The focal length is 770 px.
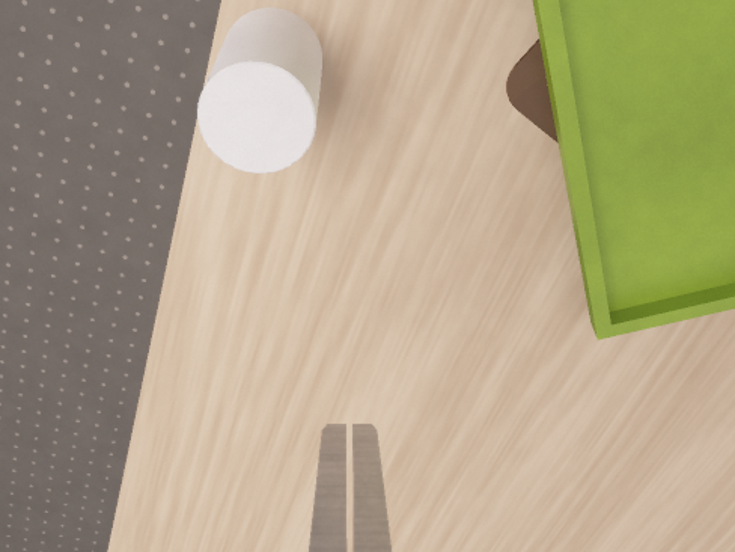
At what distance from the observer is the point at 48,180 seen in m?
1.27

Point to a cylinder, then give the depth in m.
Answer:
(262, 92), 0.197 m

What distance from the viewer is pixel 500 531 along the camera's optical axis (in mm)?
373

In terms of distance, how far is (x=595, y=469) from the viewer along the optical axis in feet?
1.15

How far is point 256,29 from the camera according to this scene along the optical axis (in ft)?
0.70

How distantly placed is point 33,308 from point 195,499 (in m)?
1.20

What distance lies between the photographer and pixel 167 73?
3.857 ft

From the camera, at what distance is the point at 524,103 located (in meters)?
0.25

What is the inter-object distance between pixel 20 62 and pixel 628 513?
1117 mm

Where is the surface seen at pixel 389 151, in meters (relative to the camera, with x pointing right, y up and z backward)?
(0.007, 0.042, -0.260)

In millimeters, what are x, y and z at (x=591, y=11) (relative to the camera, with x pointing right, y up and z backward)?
(65, 77, -230)

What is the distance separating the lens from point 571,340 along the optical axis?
1.005 ft

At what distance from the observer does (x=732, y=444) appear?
0.34 m
